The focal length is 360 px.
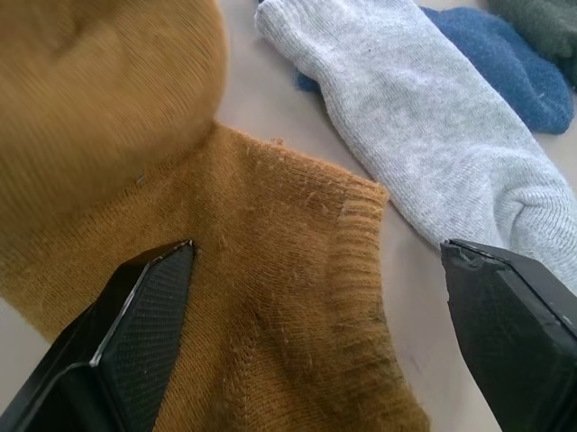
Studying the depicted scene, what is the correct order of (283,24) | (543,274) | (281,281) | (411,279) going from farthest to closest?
(283,24) → (411,279) → (281,281) → (543,274)

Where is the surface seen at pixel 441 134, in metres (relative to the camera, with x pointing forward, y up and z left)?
(0.138, 0.032, -0.061)

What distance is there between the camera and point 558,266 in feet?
0.380

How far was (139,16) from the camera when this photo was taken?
3.73 inches

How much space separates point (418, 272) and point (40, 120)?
113mm

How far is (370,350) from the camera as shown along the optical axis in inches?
3.23

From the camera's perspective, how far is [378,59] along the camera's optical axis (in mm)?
149

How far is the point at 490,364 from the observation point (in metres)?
0.071

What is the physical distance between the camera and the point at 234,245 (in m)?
0.099

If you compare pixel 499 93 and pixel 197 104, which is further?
pixel 499 93

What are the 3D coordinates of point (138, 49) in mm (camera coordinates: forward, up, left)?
(92, 43, 38)

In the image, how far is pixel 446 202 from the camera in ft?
0.406

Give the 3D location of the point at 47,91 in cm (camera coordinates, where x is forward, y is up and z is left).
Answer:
(8.1, 2.9, 5.4)

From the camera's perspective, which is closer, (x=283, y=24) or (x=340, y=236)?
(x=340, y=236)

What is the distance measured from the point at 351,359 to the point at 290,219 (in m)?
0.039

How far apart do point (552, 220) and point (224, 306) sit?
11.4 centimetres

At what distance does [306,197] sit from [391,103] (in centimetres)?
6.5

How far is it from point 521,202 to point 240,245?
0.102m

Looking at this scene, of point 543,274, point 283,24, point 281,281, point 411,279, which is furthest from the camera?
point 283,24

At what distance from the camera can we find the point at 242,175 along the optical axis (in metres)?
0.106

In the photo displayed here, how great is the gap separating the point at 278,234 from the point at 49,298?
0.193ft

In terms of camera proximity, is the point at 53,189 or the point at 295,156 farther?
the point at 295,156

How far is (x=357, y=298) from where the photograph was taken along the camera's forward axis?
0.281ft
